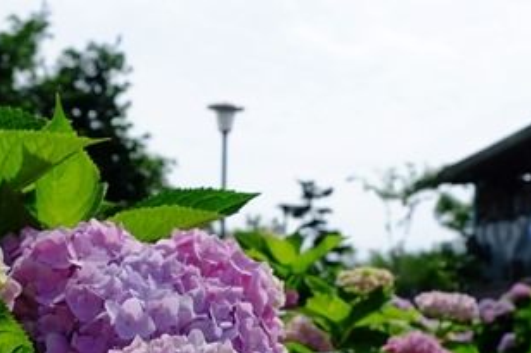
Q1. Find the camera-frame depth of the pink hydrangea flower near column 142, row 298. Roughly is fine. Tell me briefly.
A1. Approximately 952mm.

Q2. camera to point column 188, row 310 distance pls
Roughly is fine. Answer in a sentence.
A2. I'd say 957mm.

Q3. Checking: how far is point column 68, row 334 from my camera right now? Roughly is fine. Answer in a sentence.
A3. It's about 959mm away.

